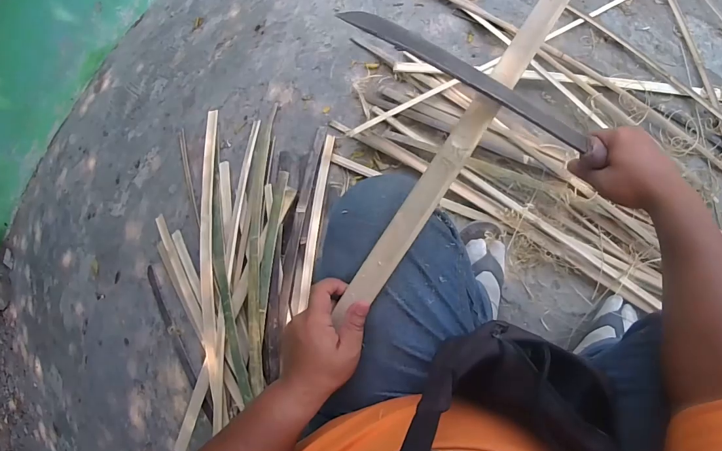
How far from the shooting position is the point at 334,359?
1.291 feet

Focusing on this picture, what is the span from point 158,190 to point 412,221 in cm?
91.7

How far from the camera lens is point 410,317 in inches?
16.78

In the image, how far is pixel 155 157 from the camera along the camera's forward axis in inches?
42.73

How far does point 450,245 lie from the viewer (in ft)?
1.500

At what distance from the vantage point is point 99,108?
1.219 m

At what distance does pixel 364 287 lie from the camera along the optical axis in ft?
1.384

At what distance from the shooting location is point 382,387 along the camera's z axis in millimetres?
432

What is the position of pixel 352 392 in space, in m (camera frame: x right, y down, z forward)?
(-0.016, 0.189, 0.432)

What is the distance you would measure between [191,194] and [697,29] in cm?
148.9

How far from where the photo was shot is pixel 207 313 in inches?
33.34

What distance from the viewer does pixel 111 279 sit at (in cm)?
101.0

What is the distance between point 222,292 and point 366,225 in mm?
549

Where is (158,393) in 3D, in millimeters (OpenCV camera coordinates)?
(-550, 444, 901)

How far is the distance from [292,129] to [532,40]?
0.705m

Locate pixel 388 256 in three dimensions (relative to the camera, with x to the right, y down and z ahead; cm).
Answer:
(2.8, 3.1, 41.3)

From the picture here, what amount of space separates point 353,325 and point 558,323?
1.691 ft
